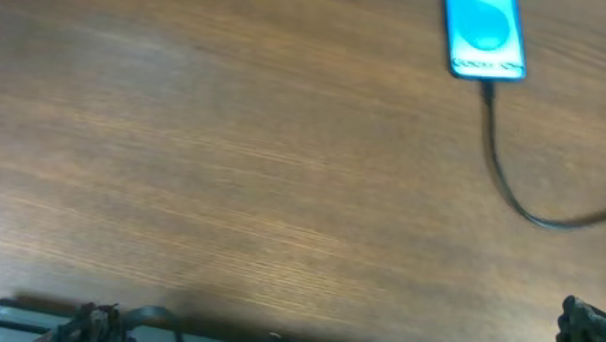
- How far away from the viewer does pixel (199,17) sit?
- It's about 42.0 centimetres away.
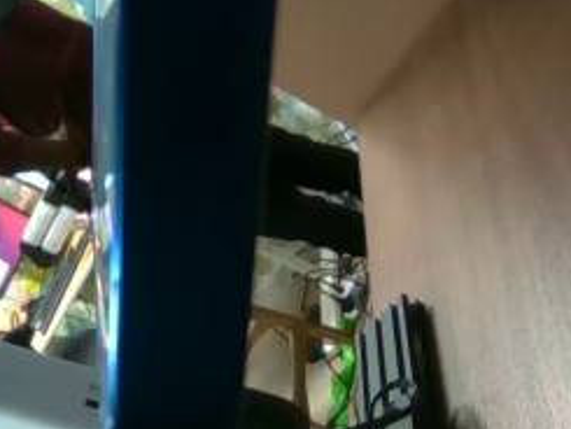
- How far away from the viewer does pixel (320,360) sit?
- It's about 224.8 centimetres away.
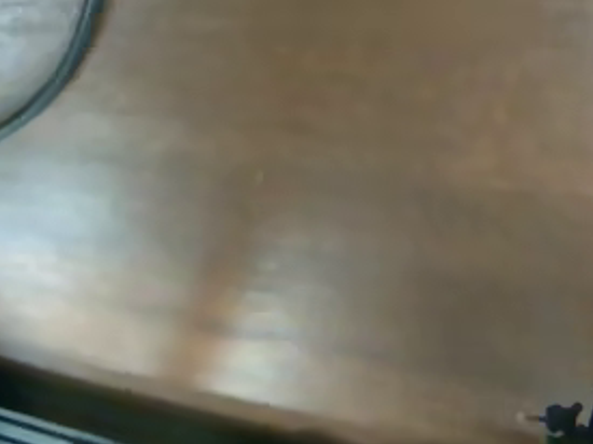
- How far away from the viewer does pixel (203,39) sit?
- It's about 17.7 centimetres away.
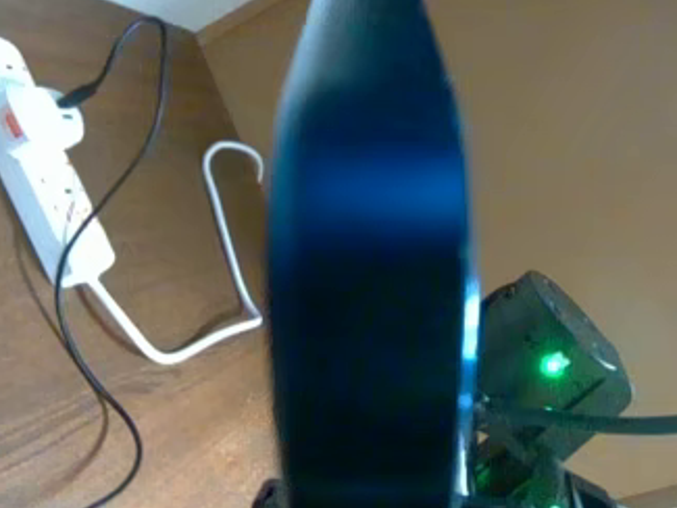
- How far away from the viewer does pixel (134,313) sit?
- It's about 62.1 centimetres away.
